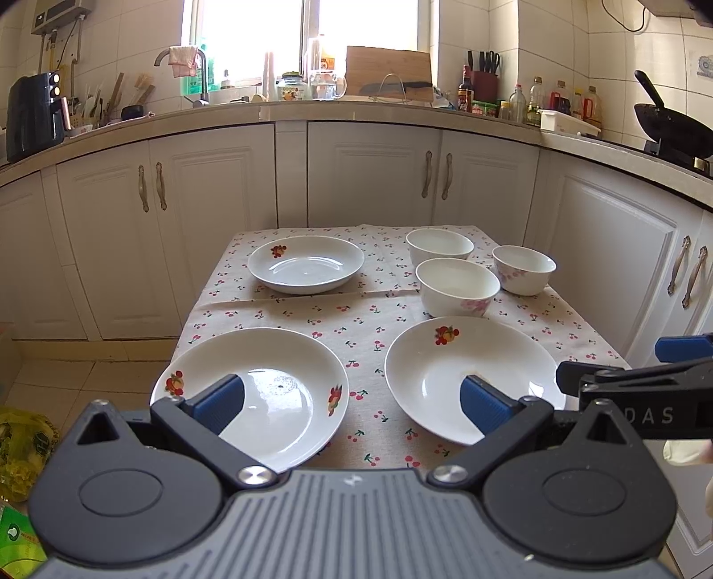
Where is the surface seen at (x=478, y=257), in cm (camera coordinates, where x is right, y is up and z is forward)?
(22.8, 7.6, 58.8)

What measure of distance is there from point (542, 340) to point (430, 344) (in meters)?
0.160

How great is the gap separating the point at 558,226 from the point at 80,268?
157.6 centimetres

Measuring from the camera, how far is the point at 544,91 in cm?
96.0

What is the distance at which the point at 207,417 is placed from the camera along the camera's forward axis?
0.333ft

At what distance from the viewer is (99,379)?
946 mm

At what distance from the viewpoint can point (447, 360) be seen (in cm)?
34.1

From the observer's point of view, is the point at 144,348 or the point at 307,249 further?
the point at 144,348

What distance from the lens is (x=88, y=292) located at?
2.908 ft

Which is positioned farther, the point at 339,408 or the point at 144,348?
the point at 144,348

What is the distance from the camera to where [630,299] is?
622 millimetres

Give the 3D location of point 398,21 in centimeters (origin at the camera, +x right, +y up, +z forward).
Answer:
(18.4, 121.3, 106.8)

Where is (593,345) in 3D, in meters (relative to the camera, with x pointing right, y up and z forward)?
(0.319, -0.063, 0.362)

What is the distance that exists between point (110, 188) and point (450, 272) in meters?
0.951

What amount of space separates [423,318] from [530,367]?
0.499 feet

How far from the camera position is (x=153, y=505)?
43mm

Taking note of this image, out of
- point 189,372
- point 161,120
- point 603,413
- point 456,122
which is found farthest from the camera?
point 456,122

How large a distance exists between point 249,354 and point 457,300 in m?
0.233

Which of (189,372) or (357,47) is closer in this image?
(189,372)

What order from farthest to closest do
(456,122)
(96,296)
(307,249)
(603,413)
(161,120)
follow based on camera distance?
(96,296) > (456,122) > (161,120) > (307,249) > (603,413)

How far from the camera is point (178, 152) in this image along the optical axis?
744 millimetres

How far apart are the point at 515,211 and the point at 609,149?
1.461 feet

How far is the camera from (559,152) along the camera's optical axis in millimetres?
810
